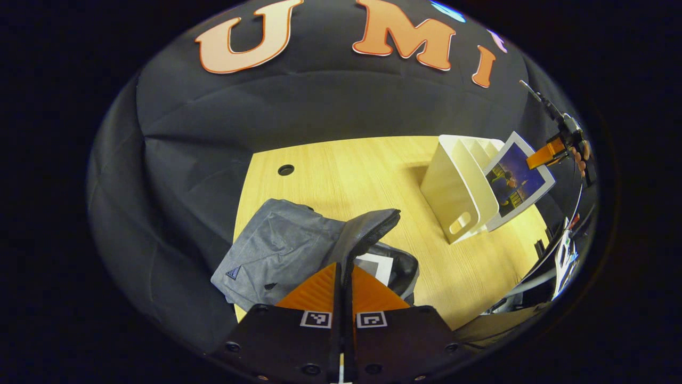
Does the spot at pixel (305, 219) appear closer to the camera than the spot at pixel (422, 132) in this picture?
Yes.

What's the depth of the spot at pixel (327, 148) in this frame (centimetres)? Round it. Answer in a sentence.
The spot at pixel (327, 148) has a depth from the camera of 67 cm.

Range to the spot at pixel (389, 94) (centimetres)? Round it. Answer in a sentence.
The distance from the camera to the spot at pixel (389, 94) is 53 cm.

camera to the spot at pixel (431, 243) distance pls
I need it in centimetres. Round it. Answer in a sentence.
Relative to the camera, the spot at pixel (431, 243) sits at a depth of 39 cm.

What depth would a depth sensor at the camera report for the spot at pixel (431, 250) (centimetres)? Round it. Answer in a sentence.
Along the camera's viewing axis, the spot at pixel (431, 250) is 38 cm out.

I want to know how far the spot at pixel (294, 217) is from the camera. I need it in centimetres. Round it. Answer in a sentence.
The z-distance from the camera to the spot at pixel (294, 217) is 42 cm.

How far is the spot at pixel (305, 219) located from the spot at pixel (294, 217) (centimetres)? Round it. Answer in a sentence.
The spot at pixel (294, 217) lies at a distance from the spot at pixel (305, 219) of about 3 cm.

